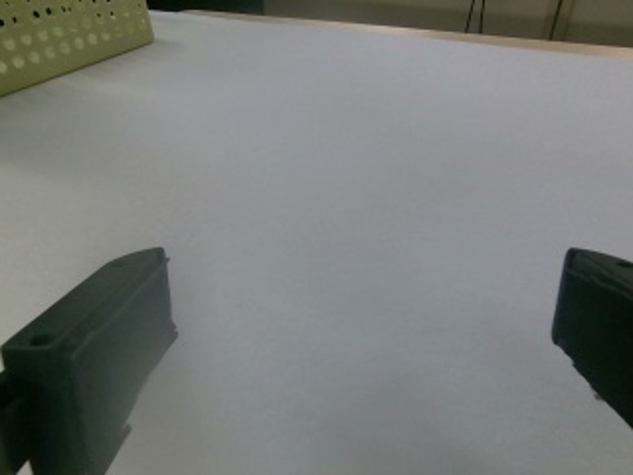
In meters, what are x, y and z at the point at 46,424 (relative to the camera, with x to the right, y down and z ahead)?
(-0.038, 0.026, 0.061)

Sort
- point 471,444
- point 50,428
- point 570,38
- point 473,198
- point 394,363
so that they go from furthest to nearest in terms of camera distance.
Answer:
point 570,38, point 473,198, point 394,363, point 471,444, point 50,428

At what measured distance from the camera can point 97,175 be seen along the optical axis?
26.0cm

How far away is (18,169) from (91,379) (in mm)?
269

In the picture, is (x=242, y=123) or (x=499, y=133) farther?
(x=242, y=123)

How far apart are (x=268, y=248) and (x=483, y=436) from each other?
11.5 centimetres

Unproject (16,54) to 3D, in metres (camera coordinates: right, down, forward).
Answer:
(-0.259, -0.158, 0.372)

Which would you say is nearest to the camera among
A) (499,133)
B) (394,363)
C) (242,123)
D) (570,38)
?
(394,363)

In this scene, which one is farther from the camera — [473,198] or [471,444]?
[473,198]

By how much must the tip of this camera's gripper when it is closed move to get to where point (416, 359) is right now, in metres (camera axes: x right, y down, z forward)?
(0.024, 0.036, 0.036)

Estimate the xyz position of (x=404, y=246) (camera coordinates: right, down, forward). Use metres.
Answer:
(0.039, 0.004, 0.192)

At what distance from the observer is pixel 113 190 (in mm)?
245

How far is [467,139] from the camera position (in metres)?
0.26

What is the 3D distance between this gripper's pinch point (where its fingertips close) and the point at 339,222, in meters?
0.10

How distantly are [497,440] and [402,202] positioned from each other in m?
0.12

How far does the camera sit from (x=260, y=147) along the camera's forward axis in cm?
27.1

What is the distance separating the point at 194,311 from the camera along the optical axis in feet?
0.56

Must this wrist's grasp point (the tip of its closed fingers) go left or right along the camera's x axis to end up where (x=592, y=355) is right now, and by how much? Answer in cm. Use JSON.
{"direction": "right", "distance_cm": 4.5}

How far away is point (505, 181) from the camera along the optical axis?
8.87 inches

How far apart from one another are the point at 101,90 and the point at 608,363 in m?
0.41

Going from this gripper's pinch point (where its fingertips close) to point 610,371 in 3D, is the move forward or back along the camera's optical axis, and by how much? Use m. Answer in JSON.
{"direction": "back", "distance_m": 0.032}

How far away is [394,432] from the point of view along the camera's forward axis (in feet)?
0.42

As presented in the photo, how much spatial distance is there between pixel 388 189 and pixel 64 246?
0.539 ft

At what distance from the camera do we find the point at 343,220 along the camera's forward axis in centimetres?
20.9

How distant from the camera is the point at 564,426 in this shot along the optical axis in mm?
127

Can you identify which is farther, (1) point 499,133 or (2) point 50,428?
(1) point 499,133

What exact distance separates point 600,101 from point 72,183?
34.4 cm
